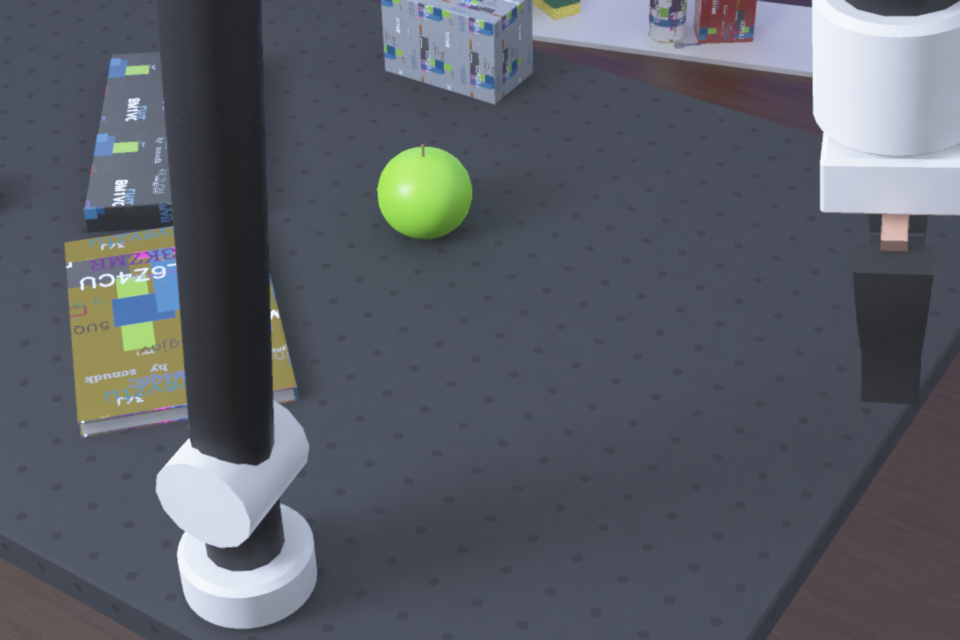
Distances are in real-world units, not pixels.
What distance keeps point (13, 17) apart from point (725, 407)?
86.9cm

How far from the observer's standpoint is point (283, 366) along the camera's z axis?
1.16m

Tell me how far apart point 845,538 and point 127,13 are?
3.419 feet

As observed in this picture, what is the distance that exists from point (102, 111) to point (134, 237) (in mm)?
185

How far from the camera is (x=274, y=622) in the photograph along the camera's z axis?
986mm

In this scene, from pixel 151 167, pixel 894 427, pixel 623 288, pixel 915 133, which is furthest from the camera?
pixel 151 167

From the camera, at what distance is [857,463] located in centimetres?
109.2

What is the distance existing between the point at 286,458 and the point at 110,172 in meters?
0.48

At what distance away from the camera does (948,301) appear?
1229 mm

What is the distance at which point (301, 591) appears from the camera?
99.0 cm

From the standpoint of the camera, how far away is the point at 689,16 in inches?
118.83

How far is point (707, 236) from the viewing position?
1.30m

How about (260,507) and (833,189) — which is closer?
(833,189)

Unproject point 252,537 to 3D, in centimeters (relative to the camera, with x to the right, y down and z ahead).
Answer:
(-13.4, 12.8, 96.2)

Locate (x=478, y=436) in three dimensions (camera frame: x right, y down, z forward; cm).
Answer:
(-0.1, 8.0, 112.0)

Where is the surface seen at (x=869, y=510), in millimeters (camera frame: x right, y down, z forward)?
(482, 236, 2020)

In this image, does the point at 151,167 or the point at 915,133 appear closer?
the point at 915,133

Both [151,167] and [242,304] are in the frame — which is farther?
[151,167]

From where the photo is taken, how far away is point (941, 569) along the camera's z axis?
1941 millimetres

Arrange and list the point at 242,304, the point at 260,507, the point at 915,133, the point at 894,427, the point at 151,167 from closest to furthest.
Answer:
1. the point at 915,133
2. the point at 242,304
3. the point at 260,507
4. the point at 894,427
5. the point at 151,167

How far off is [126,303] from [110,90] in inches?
11.97

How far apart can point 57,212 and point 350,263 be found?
10.14 inches

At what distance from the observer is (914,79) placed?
0.58 meters
